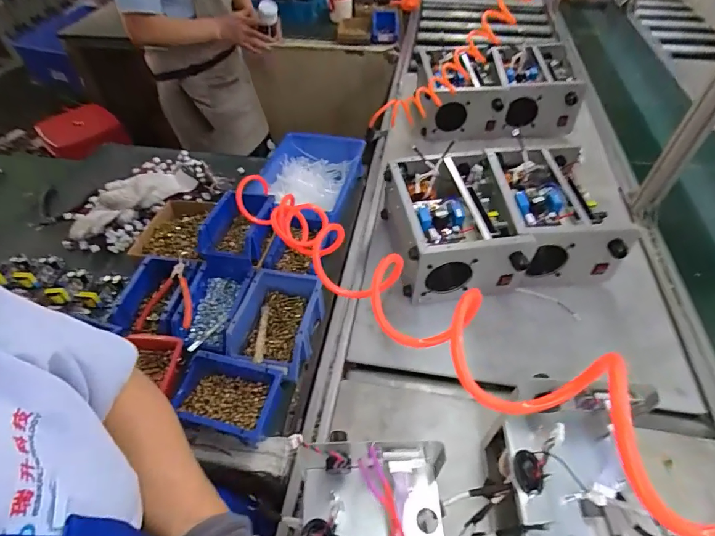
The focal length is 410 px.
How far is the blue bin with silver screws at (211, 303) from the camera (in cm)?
70.6
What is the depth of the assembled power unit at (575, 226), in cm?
83.6
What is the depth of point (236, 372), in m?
0.57
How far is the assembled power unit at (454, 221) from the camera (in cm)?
81.2
